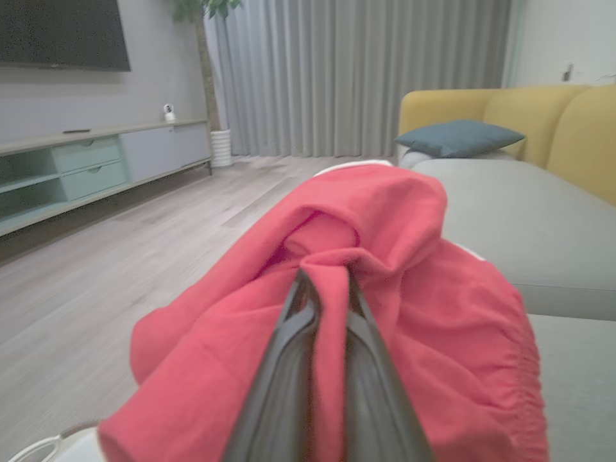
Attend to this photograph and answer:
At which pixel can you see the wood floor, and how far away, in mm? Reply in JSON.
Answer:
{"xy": [72, 289], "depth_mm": 1225}

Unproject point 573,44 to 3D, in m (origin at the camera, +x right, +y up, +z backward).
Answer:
(1.545, 1.090, -1.723)

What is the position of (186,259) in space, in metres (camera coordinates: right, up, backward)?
(-0.537, -0.128, -1.411)

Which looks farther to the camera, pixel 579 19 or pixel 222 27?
pixel 222 27

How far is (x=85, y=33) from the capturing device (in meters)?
2.02

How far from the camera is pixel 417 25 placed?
3082 millimetres

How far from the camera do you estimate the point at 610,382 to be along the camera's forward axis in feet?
0.88

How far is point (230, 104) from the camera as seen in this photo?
384.1cm

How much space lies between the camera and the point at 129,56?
245.1 centimetres

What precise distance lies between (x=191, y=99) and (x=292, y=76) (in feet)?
3.68

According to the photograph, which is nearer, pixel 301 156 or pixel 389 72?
pixel 389 72

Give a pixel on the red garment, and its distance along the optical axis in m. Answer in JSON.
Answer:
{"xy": [425, 307], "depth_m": 0.114}

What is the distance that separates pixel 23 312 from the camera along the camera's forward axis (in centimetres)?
109.2

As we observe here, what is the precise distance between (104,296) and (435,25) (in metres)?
3.55

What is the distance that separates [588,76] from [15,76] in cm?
308.4

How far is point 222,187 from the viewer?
2575 mm

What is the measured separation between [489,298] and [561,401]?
0.830 ft

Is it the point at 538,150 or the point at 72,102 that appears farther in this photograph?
the point at 72,102

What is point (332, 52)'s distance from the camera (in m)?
3.36
